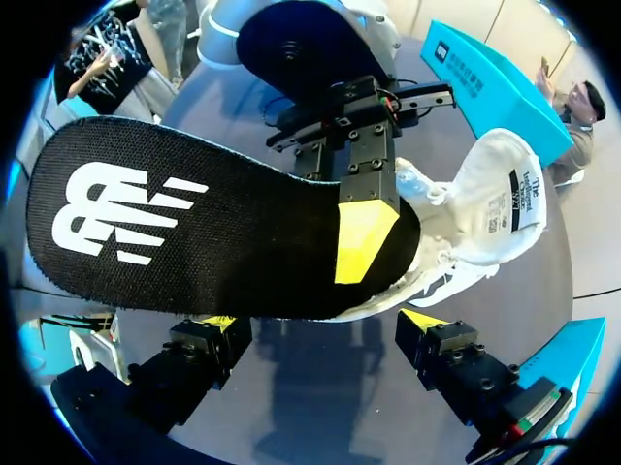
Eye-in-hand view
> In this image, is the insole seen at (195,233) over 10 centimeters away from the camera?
No
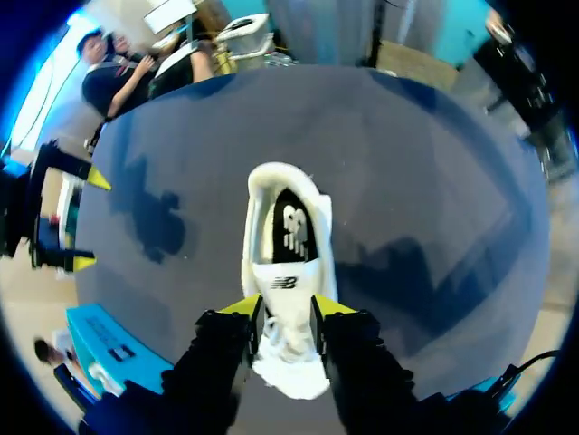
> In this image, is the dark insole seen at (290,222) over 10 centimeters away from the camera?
Yes
